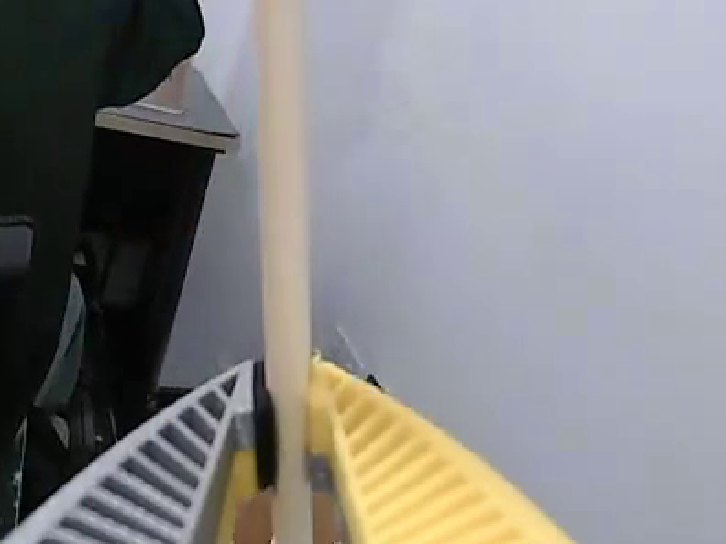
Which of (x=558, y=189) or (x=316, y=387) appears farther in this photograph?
(x=558, y=189)

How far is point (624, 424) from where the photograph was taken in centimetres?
104.9

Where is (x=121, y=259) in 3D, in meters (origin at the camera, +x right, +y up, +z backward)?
(-0.462, 0.024, -1.583)

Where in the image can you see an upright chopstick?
[283,83]

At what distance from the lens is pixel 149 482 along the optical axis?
101mm

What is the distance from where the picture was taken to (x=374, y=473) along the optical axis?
0.10m

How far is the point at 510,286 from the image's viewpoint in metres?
1.22

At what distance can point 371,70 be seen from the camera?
5.018 ft

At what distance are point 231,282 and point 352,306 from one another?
13.09 inches

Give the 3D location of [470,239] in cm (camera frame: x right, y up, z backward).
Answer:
(16.6, 5.1, -129.6)

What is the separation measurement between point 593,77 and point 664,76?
0.11 meters

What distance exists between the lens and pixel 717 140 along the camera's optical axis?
3.184 feet

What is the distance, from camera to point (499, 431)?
1224mm

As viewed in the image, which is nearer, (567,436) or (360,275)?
(567,436)

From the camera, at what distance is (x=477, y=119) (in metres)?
1.30

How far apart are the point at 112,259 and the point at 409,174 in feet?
1.96

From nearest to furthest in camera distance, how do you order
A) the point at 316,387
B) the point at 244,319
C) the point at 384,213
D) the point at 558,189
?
the point at 316,387, the point at 558,189, the point at 384,213, the point at 244,319

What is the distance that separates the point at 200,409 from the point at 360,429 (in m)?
0.02
